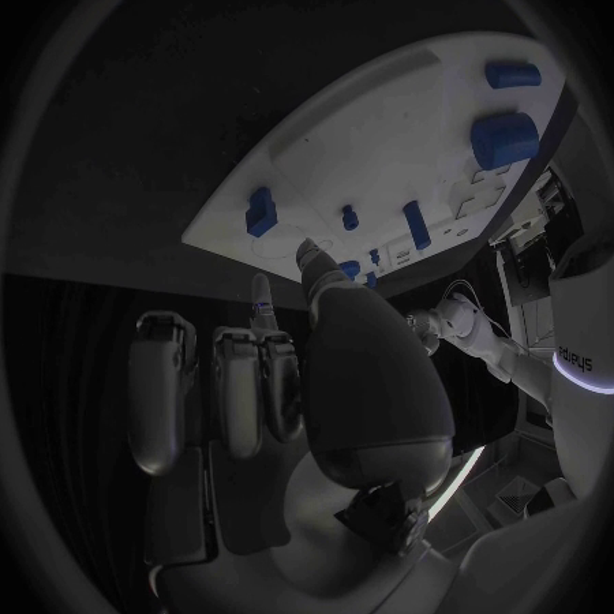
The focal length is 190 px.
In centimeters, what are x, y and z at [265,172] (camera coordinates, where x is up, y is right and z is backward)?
(7.7, -2.9, -11.6)

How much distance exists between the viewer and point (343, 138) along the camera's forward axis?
0.090m

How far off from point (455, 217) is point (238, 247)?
0.880 feet

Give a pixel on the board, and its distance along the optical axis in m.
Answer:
(389, 135), 0.090 m

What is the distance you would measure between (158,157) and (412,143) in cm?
17.1

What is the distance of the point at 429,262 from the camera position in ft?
1.384

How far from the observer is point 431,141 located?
3.64 inches

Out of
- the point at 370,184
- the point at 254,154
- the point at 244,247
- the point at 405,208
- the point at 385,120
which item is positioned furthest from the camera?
the point at 244,247

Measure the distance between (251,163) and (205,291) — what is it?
0.729 ft

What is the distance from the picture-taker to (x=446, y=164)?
0.125 m

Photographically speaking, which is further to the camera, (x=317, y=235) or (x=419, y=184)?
(x=317, y=235)

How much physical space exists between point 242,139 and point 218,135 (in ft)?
0.050

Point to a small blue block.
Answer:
(262, 210)

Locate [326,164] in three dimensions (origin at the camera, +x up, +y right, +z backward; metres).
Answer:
(0.075, 0.013, -0.106)

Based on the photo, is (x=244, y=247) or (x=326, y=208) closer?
(x=326, y=208)

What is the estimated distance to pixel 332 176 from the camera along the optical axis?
117 millimetres

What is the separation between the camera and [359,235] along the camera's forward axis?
0.200 m

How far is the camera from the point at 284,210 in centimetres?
15.8

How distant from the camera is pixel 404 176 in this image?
123mm
